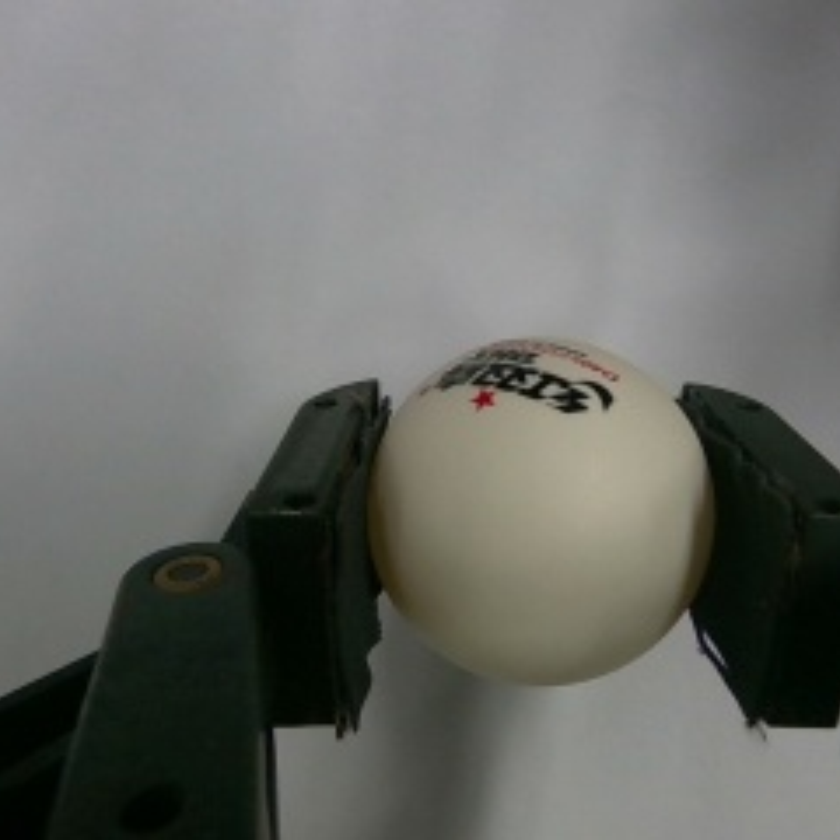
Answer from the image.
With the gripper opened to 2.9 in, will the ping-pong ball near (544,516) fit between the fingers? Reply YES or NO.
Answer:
YES
